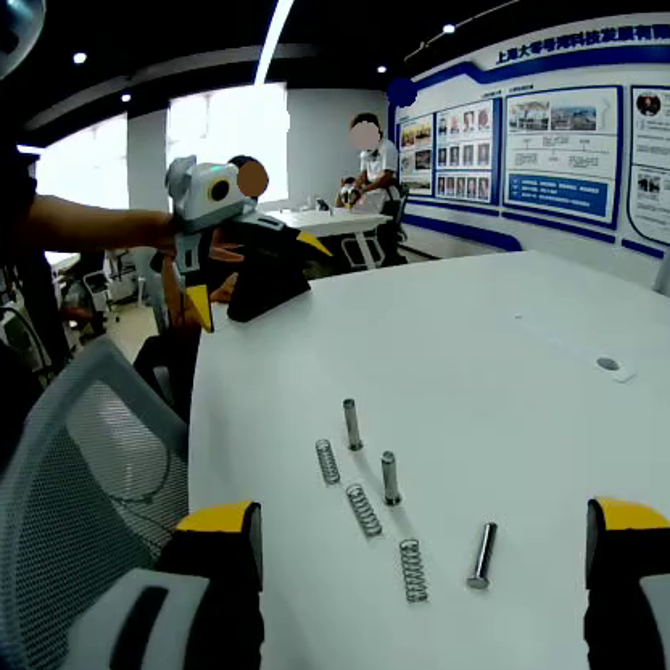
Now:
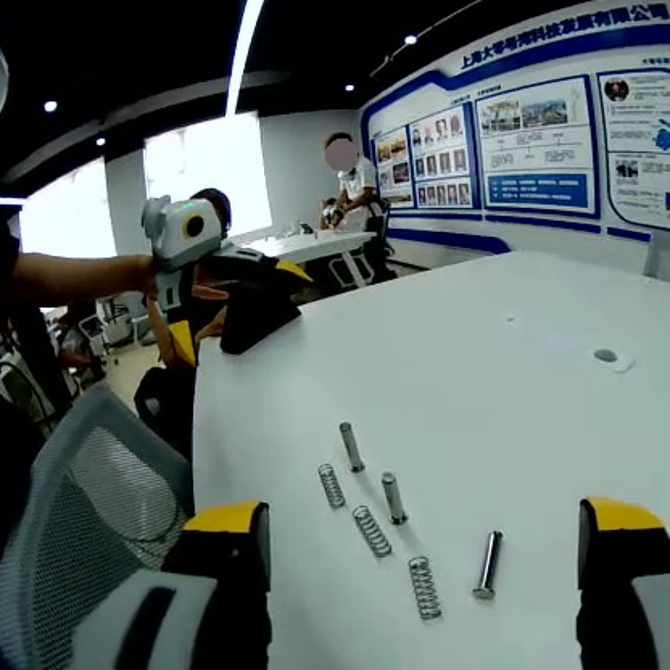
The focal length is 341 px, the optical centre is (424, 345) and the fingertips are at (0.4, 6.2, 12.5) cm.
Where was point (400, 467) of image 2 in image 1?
[398, 449]
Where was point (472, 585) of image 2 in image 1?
[466, 574]
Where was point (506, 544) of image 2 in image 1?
[501, 535]
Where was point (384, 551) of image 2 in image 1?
[374, 531]
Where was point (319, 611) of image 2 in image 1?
[306, 589]
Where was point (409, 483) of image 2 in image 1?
[405, 466]
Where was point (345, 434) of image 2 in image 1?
[348, 410]
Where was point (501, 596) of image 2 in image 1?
[495, 587]
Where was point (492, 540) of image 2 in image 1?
[487, 531]
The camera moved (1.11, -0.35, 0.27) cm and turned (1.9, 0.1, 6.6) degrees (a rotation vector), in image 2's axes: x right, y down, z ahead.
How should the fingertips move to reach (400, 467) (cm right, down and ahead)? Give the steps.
Match in image 1: (398, 449)
Lens distortion: too large to triangulate
Depth ~ 33.3 cm
Right of the camera ~ -2.5 cm
Down from the camera ~ 12.5 cm
Offset = (right, down, depth) - fingertips = (-2.5, 12.5, 33.3) - (0.4, 6.2, 12.5) = (-2.9, 6.3, 20.8) cm
Is that point where the fingertips would close? no
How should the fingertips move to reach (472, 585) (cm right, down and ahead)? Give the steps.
Match in image 1: (466, 574)
Lens distortion: too large to triangulate
Depth ~ 20.7 cm
Right of the camera ~ 3.6 cm
Down from the camera ~ 17.9 cm
Offset = (right, down, depth) - fingertips = (3.6, 17.9, 20.7) - (0.4, 6.2, 12.5) = (3.2, 11.7, 8.2) cm
Is that point where the fingertips would close? no
